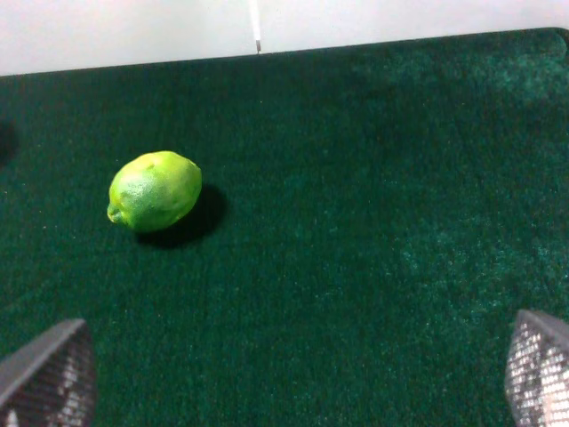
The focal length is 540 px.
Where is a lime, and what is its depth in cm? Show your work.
Position in the image: (153, 191)
Edge pixels: (137, 232), (170, 151)
Size in the image = sqrt((170 - 137)**2 + (232 - 151)**2) = 87 px
Physical size ~ 7.6 cm
Distance = focal length * physical size / size in the image = 540 * 7.6 / 87 = 47.2 cm
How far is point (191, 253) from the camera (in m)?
0.468
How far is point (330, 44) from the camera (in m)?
0.658
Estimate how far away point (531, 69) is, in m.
0.601
